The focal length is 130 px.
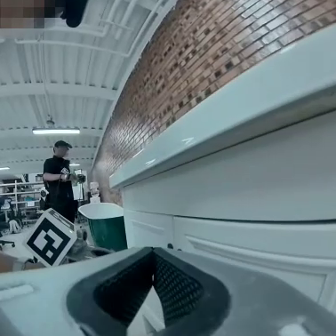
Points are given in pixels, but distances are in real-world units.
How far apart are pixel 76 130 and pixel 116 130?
1.378 metres

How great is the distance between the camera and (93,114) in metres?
2.984

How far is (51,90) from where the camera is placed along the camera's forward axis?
1782 millimetres

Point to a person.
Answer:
[59,174]

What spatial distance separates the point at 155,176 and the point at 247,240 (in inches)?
8.95

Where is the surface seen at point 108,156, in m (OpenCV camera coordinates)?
(-1.266, -0.254, 2.725)

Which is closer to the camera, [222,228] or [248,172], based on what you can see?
[248,172]

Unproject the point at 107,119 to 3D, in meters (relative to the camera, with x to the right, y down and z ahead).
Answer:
(-1.410, -1.167, 2.906)

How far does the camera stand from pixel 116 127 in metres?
2.225

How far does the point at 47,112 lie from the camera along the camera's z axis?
2.335 meters

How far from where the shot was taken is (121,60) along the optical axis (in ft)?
6.082

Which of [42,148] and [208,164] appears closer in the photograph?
[208,164]

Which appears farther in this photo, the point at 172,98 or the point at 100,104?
the point at 100,104

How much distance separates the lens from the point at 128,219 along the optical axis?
486 mm

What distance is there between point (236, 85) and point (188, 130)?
0.243 feet

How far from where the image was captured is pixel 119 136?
2.084 metres

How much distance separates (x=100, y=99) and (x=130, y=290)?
10.868ft

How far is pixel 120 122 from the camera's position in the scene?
2.067 m
